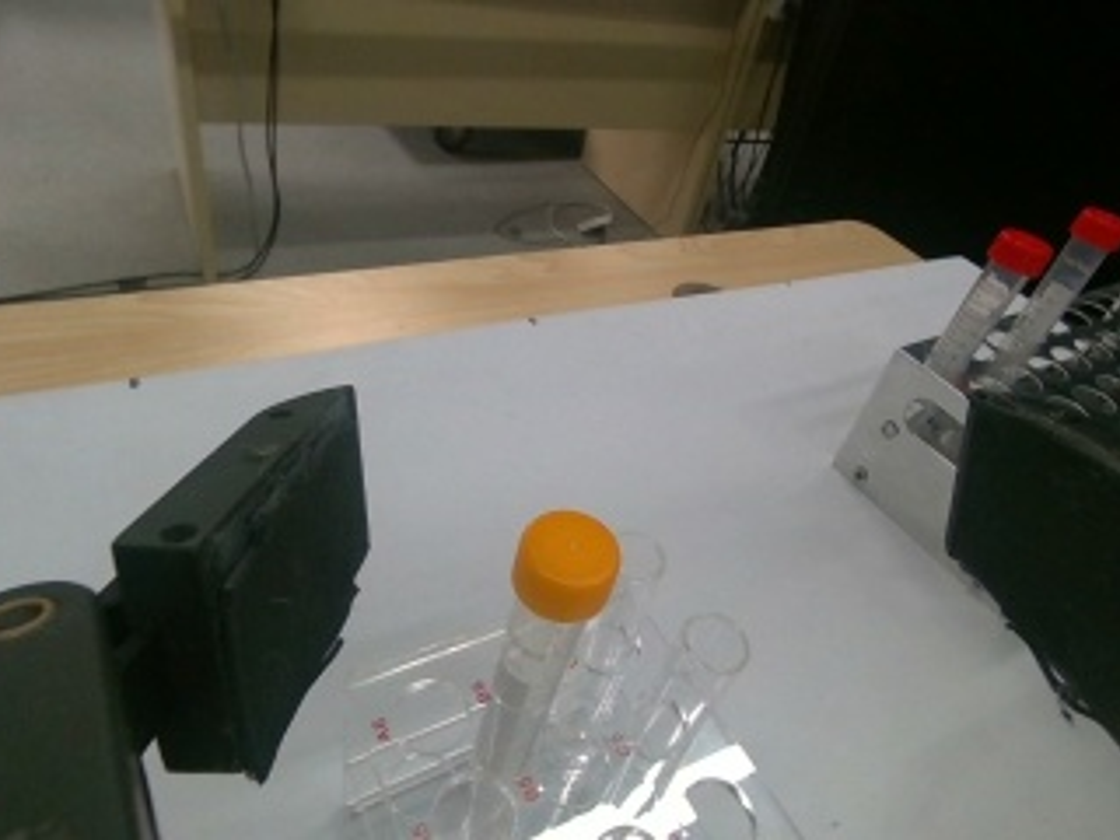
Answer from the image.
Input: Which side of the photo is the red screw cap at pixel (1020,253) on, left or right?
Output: Right
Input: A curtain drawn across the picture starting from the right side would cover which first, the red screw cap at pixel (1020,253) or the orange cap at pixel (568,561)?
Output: The red screw cap
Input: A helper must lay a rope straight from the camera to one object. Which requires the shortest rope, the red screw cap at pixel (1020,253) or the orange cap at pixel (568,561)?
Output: The orange cap
